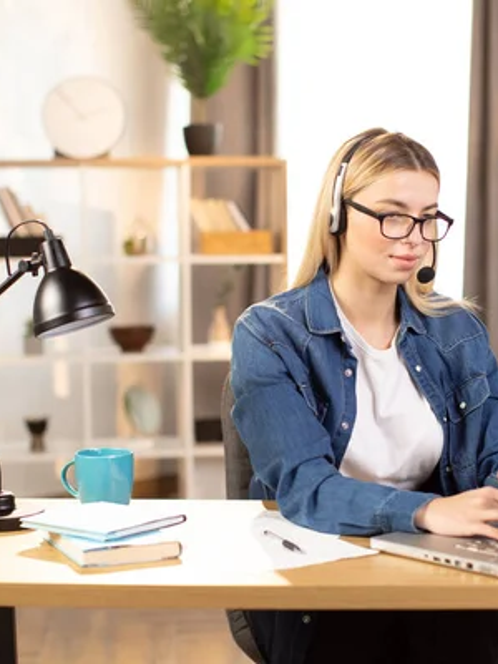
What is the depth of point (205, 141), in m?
4.824
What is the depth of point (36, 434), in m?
4.906
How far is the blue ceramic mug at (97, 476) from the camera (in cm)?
198.4
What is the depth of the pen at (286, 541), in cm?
179.3
